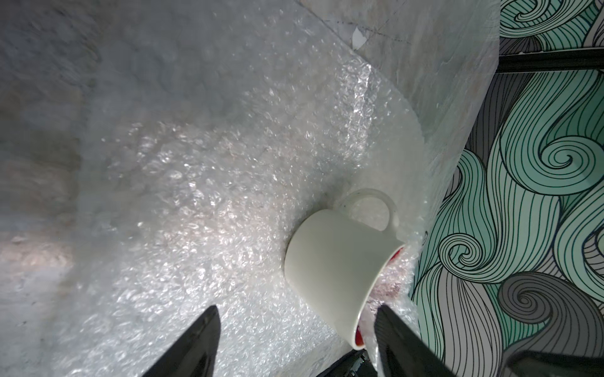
In this wrist-cam shot, should you move up or down to point straight at the small white scrap at pixel (357, 37)? Reply in plain English. -> Looks like up.
Tell me the sideways offset of the mug at pixel (337, 260) relative to the end effector. Reply in plain English. -> Something like 30 millimetres to the right.
From the fingertips, how far forward (along the gripper axis) is the small white scrap at pixel (357, 37)? Reply in plain English. -> 158 millimetres.
how far is the mug at pixel (337, 260) in front of gripper along the direction its pointing
Reply in plain English. -> Approximately 61 millimetres.
Which side would I find the small white scrap at pixel (357, 37) on relative to my fingers, left or right? Reply in plain English. -> Right!
